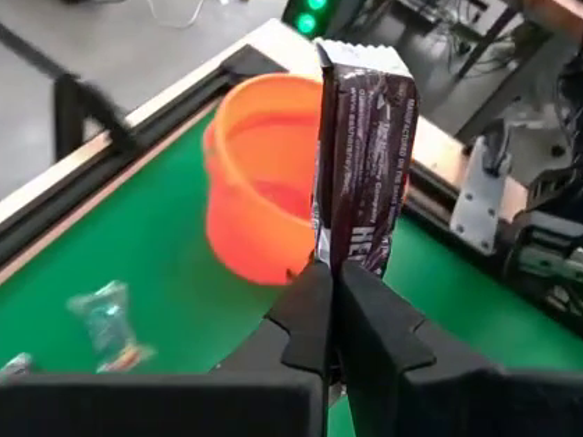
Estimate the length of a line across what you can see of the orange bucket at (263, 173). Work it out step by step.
True size ≈ 16.3 cm
Edge pixels: (253, 282), (264, 74)
Apparent size = √((264 - 253)² + (282 - 74)²) = 208 px
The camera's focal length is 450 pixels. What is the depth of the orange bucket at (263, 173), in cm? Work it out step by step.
Depth = focal length × true size / apparent size = 450 × 16.3 / 208 = 35.3 cm
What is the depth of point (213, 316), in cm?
34.3
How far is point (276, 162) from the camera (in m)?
0.384
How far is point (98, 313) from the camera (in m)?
0.312
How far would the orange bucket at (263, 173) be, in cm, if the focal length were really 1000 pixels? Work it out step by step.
Depth = focal length × true size / apparent size = 1000 × 16.3 / 208 = 78.4 cm
